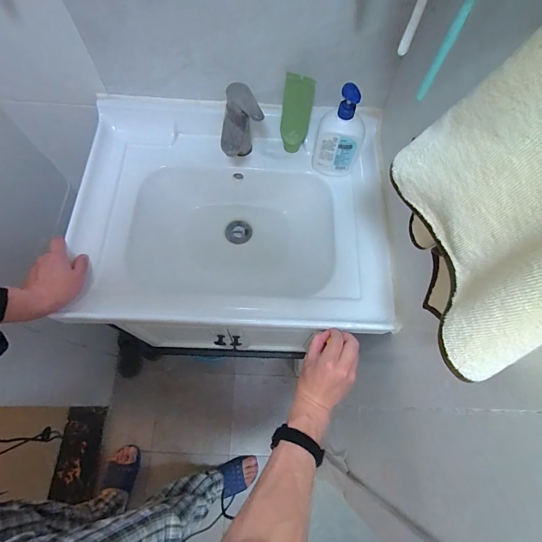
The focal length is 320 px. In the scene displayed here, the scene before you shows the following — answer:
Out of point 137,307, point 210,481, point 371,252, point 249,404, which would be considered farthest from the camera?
point 249,404

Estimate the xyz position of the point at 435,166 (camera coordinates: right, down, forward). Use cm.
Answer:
(13.6, -8.7, 26.9)

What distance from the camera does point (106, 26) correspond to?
0.578 meters

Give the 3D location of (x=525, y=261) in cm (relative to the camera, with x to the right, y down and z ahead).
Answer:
(16.5, -0.6, 21.0)

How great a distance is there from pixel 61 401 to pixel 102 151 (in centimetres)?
76.1

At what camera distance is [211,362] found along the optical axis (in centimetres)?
136.2

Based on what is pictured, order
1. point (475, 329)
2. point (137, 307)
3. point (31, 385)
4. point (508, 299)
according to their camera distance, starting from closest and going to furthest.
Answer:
point (508, 299) < point (475, 329) < point (137, 307) < point (31, 385)

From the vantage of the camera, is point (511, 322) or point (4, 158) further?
point (4, 158)

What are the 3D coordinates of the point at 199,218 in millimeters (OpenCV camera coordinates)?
(-170, -125, 775)

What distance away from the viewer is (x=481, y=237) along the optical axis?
257 mm

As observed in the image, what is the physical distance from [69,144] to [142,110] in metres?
0.297

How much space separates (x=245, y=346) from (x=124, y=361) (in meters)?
0.667

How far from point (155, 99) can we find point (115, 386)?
3.588ft

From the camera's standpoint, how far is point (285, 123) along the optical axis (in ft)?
2.220

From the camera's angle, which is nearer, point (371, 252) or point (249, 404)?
point (371, 252)

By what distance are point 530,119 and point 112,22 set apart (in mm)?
669

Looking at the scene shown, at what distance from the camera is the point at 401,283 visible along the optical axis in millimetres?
578

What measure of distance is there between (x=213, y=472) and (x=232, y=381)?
12.78 inches

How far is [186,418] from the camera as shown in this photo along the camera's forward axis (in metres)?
1.280

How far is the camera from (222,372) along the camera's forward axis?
4.420ft

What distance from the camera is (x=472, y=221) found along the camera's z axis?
0.847 feet

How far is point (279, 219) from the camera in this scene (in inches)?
30.36

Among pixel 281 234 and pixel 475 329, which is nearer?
pixel 475 329
